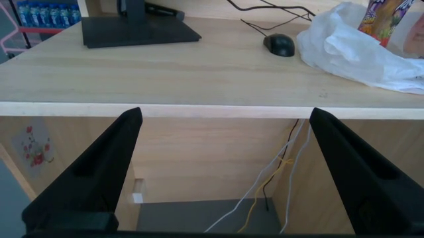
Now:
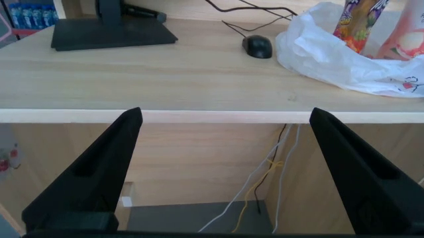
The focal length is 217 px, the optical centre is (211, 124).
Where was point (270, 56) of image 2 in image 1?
[293, 54]
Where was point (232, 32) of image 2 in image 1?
[252, 31]
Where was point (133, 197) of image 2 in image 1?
[144, 193]
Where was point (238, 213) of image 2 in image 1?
[247, 211]
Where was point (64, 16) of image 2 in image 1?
[87, 15]
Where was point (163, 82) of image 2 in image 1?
[196, 79]
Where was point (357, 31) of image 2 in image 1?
[381, 30]
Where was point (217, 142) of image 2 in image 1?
[229, 140]
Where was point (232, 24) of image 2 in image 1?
[250, 22]
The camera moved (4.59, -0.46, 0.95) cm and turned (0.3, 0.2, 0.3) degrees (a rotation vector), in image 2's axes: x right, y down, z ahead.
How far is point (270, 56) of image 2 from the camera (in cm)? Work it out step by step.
Match in image 1: (293, 54)
Lens distortion: small
With the camera's turn undone = (293, 54) rotated by (-0.3, -0.2, -0.3) degrees = (292, 55)
Shift in x = 292 − 270 = 22 px
Pixels from centre = 292 − 211 = 81 px
Depth = (focal length × move right − pixels from centre × move ahead) ÷ shift = (217 × 4.59 − 81 × 0.95) ÷ 22 = (996.03 − 76.95) ÷ 22 = 919.08 ÷ 22 = 41.8 cm
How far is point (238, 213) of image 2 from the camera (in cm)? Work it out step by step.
Match in image 1: (247, 211)
Lens distortion: small
With the camera's turn undone = (247, 211) rotated by (-0.3, -0.2, -0.3) degrees = (247, 212)
Shift in x = 247 − 238 = 9 px, too small to triangulate
Depth by eye ≈ 112.0 cm
